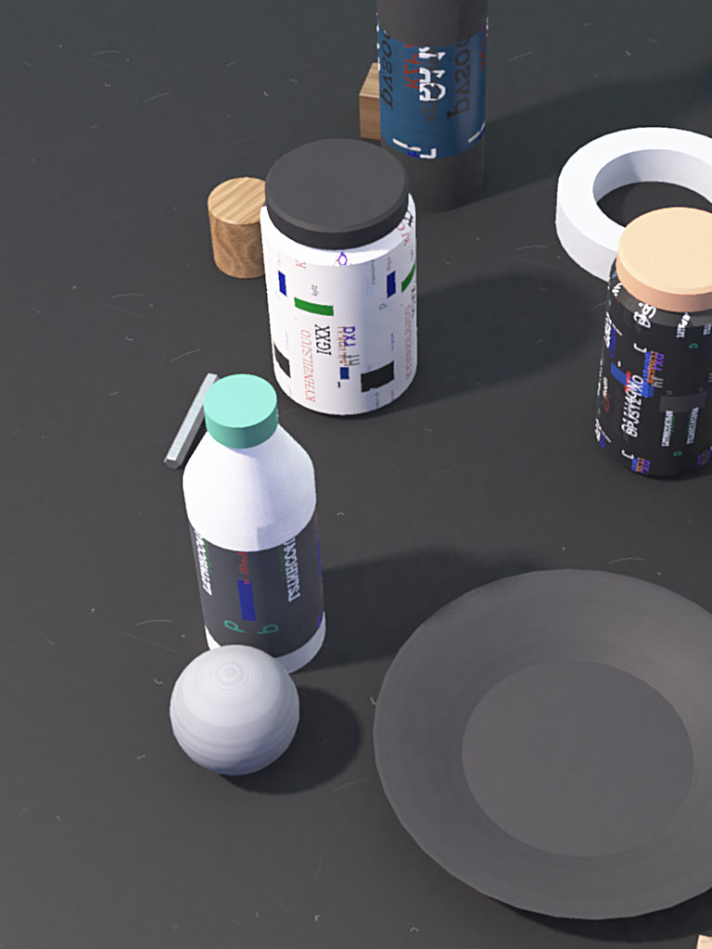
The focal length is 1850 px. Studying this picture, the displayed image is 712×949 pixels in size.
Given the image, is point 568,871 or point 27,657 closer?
point 568,871

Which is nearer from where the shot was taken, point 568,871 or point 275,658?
point 568,871

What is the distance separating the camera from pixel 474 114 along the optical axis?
1.032m

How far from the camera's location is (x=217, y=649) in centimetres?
81.0

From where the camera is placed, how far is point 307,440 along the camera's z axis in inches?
37.69

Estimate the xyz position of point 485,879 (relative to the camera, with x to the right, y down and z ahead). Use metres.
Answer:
(0.053, 0.167, 0.765)

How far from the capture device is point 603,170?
106.1 centimetres

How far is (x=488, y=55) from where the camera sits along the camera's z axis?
1.171 metres

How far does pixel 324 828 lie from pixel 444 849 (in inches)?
2.34

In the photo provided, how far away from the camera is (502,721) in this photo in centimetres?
83.5

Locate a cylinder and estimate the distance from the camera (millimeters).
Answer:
(238, 227), 1011 millimeters

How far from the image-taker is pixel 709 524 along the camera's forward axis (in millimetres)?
912

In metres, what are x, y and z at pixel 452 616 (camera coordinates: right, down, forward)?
(0.045, 0.066, 0.854)

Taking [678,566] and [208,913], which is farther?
[678,566]

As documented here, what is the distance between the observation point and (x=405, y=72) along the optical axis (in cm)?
100.3

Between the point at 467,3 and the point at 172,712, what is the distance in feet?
1.355

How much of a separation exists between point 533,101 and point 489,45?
0.063 metres

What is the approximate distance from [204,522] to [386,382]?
0.197m
